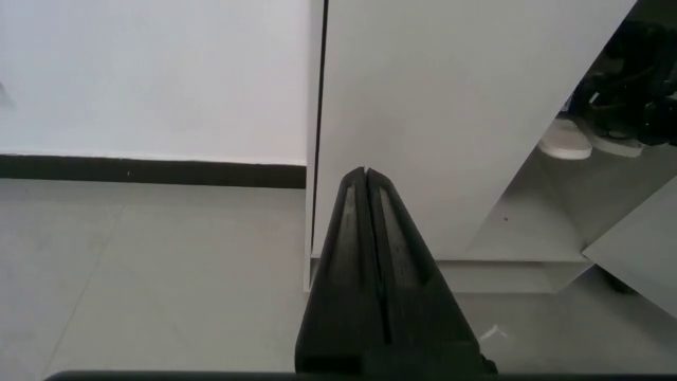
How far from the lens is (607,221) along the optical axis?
52.1 centimetres

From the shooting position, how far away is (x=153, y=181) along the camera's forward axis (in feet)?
2.26

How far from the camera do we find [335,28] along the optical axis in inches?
10.00

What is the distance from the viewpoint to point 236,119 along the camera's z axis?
0.61 metres

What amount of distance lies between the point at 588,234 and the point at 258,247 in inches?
22.44

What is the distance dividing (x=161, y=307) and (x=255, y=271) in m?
0.16

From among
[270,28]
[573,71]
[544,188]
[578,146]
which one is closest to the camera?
[573,71]

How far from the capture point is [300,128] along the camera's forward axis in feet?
2.05

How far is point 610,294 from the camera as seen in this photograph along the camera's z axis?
67.6 centimetres

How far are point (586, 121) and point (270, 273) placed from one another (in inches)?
20.50

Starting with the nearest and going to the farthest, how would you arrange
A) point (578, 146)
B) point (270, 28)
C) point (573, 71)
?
point (573, 71) < point (578, 146) < point (270, 28)

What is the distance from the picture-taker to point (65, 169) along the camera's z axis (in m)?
0.66

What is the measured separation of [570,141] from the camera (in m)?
0.38

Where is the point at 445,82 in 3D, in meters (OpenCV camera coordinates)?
(0.093, -0.096, 0.295)

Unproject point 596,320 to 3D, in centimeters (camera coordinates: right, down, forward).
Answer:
(49.4, 24.3, 64.5)

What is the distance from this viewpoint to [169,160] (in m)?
0.66

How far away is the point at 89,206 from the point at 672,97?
0.88m

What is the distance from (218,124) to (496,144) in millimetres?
466

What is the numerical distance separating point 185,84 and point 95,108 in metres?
0.17

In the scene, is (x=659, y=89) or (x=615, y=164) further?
(x=615, y=164)

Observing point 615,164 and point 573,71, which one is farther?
point 615,164

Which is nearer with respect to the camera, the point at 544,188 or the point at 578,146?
the point at 578,146

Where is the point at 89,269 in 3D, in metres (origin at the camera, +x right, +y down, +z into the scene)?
(-0.436, 0.133, 0.591)
